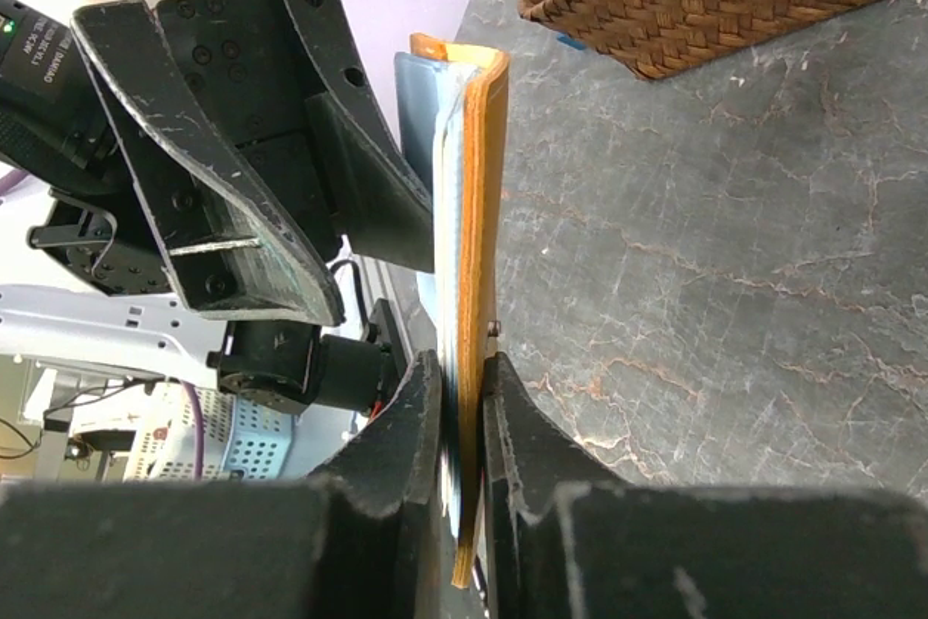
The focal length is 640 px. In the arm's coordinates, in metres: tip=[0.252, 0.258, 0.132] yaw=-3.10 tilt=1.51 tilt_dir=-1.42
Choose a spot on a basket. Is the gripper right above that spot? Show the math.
Basket: pixel (670, 0)
Where the gripper would land: (814, 446)
Error right in the picture ≈ 0.024 m (measured parallel to the ground, though from here the point appears left of the landing spot)
Error up in the picture ≈ 0.166 m
Picture right, in the arm's axes = (cos(yaw), sin(yaw)) = (cos(-3.10), sin(-3.10)) = (-0.999, -0.042)
Picture up, in the arm's axes = (-sin(yaw), cos(yaw)) = (0.042, -0.999)
Move = error right × picture right + error up × picture up = 0.024 × (-0.999, -0.042) + 0.166 × (0.042, -0.999) = (-0.017, -0.167) m
Target = tip + move = (0.252, 0.258) + (-0.017, -0.167) = (0.235, 0.091) m
Distance to move = √((-0.017)² + (-0.167)²) = 0.168 m
Lined up (within 0.02 m)? 0.168 ≥ 0.02, so no
